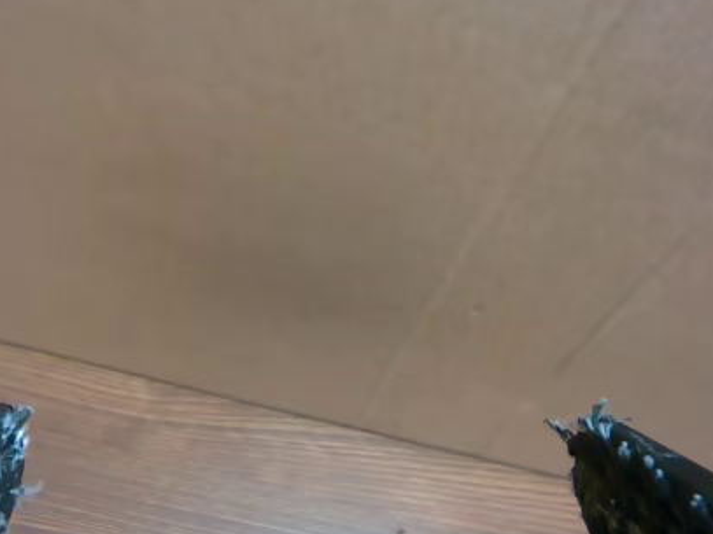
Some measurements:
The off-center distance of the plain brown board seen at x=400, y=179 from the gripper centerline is 65 mm to the right.
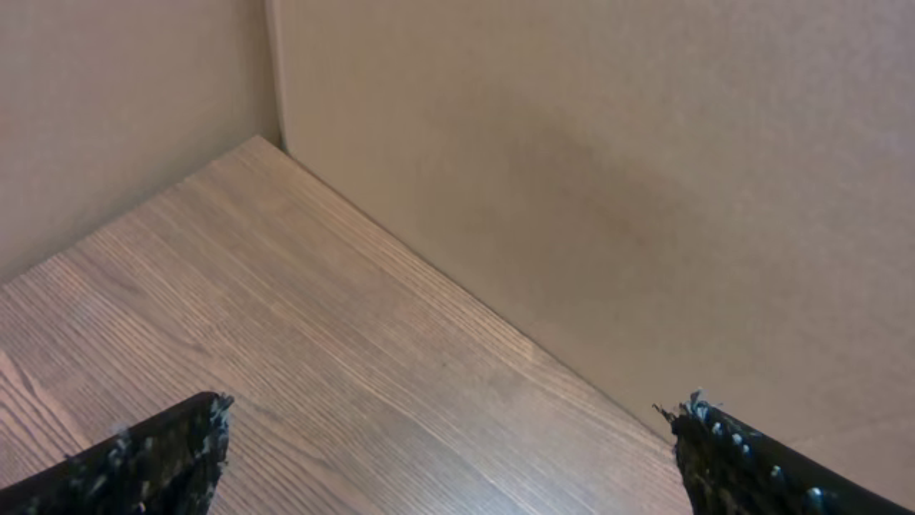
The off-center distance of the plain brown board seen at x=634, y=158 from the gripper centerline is 131 mm to the right.
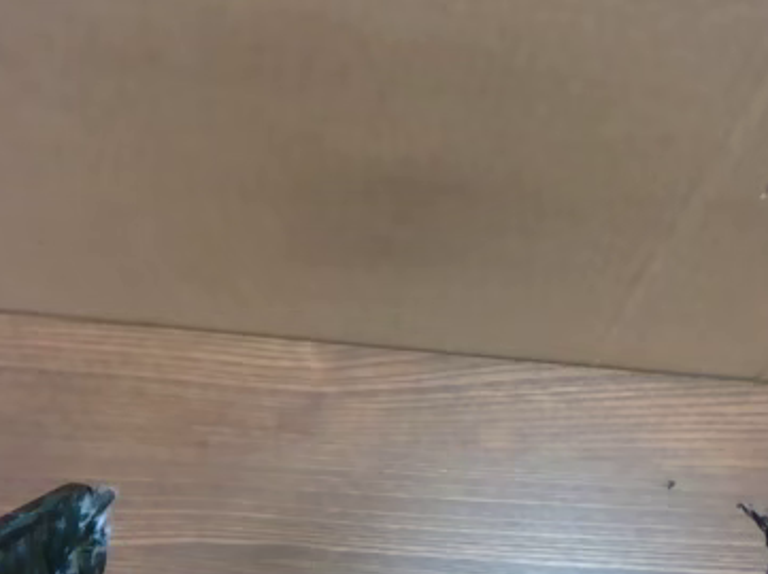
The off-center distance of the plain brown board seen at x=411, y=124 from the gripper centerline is 21 mm to the left.
